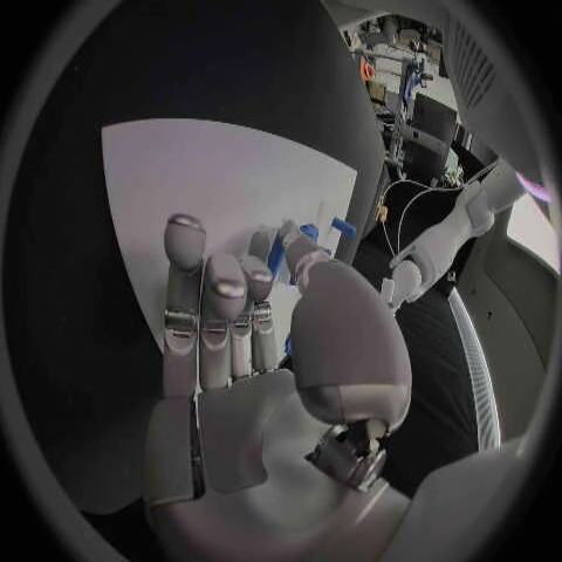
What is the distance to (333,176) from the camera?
0.209 metres

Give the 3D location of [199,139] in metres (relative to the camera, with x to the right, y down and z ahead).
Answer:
(-0.046, -0.068, 0.074)

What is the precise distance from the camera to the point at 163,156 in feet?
0.205

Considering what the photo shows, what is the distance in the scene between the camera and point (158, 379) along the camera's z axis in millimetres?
114

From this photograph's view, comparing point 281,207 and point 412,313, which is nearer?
point 281,207

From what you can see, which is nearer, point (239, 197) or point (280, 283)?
point (239, 197)

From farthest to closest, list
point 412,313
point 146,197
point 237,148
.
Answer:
point 412,313
point 237,148
point 146,197

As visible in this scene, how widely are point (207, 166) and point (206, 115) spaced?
0.088 feet

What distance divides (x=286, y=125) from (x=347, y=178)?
0.189 m

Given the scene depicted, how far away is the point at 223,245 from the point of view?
0.120m

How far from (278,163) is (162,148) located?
0.097m

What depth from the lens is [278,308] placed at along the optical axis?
0.241 meters

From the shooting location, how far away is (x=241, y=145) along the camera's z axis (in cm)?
9.6

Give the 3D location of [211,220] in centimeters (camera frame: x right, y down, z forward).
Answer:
(-4.6, -3.4, 10.4)

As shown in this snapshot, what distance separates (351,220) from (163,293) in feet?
1.455

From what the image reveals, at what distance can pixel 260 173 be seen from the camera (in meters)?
0.119

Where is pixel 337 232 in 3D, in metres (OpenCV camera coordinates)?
(0.135, -0.085, 0.323)

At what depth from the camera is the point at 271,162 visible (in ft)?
0.398

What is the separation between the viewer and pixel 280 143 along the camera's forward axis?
120mm

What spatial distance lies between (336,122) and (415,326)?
179.8 cm

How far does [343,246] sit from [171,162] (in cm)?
45.1

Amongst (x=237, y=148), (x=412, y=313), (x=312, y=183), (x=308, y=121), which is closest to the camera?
(x=237, y=148)

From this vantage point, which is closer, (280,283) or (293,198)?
(293,198)
